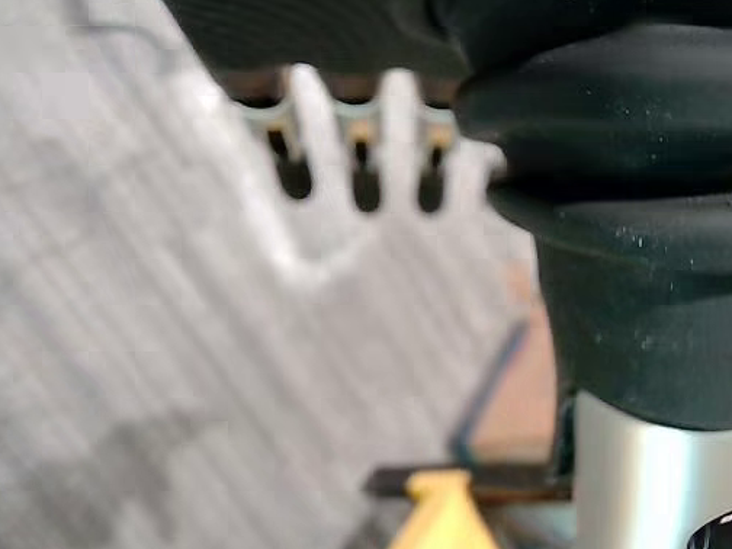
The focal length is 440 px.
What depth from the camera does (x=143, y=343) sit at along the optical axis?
1.823 feet

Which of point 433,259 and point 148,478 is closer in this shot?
point 148,478

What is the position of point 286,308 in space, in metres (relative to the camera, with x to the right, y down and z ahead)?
(-0.125, 0.055, 0.705)

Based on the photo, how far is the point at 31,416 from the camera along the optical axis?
18.40 inches

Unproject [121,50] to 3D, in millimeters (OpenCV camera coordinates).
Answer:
(-338, -310, 639)

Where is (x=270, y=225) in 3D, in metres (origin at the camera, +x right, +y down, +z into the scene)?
(-0.154, -0.079, 0.729)

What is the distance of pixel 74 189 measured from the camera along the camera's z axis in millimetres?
562

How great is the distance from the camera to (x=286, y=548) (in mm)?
589

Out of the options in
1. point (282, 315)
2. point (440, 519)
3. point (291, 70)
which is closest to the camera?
point (291, 70)

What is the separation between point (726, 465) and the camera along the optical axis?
6.4cm

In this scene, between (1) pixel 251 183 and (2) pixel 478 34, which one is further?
(1) pixel 251 183

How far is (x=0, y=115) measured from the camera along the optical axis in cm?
53.4

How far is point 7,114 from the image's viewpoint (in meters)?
0.539

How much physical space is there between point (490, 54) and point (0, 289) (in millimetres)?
587

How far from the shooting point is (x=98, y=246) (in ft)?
1.833

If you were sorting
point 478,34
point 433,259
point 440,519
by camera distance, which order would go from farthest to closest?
point 433,259
point 440,519
point 478,34

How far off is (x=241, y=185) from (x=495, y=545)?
621 mm

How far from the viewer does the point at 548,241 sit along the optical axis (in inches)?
2.65

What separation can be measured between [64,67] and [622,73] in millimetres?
724

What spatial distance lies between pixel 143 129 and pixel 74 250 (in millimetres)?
200

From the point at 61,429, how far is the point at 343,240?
50.0 centimetres

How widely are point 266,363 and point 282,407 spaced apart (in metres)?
0.069

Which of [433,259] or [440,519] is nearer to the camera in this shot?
[440,519]
